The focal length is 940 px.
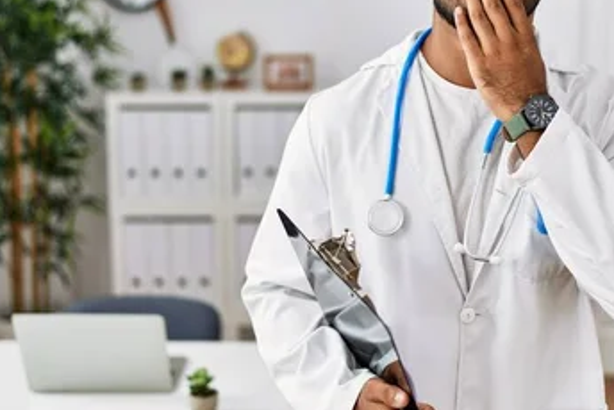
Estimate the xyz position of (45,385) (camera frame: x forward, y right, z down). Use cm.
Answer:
(217, -58, 40)

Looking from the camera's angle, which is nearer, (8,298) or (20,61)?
(20,61)

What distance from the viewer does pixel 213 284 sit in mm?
3944

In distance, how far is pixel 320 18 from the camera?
4144mm

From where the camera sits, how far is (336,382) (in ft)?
3.89

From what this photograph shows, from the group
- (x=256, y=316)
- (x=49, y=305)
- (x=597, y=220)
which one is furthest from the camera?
(x=49, y=305)

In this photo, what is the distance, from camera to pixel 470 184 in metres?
1.28

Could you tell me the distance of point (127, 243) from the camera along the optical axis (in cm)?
393

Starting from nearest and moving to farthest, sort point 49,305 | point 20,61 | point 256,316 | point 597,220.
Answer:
1. point 597,220
2. point 256,316
3. point 20,61
4. point 49,305

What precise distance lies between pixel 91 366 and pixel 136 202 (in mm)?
1842

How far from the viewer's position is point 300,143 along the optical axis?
4.27 feet

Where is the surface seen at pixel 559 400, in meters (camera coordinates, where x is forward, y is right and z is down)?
(1.25, 0.34, 0.26)

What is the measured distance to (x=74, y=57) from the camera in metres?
4.20

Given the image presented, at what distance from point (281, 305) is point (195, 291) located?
274cm

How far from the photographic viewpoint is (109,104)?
12.6 ft

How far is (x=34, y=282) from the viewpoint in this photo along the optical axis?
399 cm

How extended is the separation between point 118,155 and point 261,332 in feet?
8.94

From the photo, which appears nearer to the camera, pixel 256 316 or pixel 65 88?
pixel 256 316

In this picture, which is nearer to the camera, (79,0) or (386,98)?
(386,98)

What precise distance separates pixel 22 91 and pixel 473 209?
282cm

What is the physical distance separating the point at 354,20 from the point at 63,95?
4.21 feet

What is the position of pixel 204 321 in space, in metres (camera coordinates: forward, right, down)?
(2.74, -0.29, 0.33)

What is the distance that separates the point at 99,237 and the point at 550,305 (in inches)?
134
